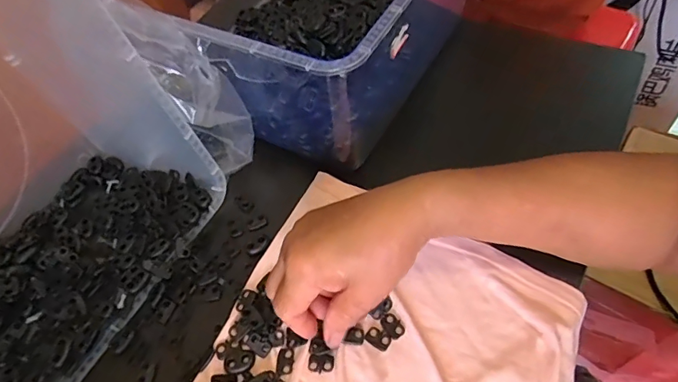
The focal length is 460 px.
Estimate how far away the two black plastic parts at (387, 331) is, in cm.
33.3
